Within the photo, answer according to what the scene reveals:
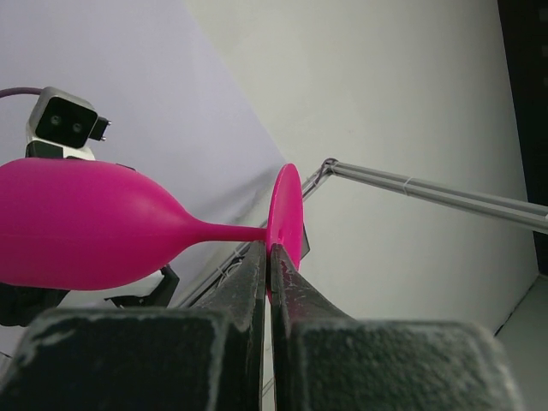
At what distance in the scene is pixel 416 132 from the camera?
133.0cm

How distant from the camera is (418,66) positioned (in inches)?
48.80

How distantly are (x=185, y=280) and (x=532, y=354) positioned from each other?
2138mm

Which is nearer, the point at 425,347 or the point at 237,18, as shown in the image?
the point at 425,347

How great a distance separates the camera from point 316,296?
8.8cm

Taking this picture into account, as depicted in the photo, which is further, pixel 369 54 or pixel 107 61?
pixel 369 54

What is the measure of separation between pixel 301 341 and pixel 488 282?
2395 millimetres

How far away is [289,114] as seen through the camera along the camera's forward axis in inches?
40.28

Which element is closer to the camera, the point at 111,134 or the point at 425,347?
the point at 425,347

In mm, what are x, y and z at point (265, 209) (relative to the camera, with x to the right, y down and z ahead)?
(-23, 5, 1064)

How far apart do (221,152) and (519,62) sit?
4.779ft

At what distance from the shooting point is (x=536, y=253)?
89.67 inches

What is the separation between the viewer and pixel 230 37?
0.870 metres

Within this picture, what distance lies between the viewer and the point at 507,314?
2.285 m

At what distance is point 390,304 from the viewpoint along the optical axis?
1523mm

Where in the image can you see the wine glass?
(86,227)

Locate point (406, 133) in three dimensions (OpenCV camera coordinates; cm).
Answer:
(51.8, -29.1, 130.1)

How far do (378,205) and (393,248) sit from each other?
238 mm
